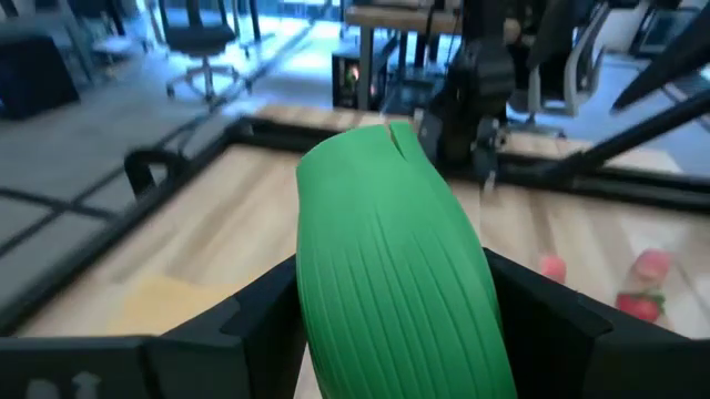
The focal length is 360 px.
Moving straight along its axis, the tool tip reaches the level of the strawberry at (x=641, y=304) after 179 mm.
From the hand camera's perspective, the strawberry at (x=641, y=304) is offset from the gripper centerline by 142 mm down.
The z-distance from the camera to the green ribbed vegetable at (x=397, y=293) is 70 mm.
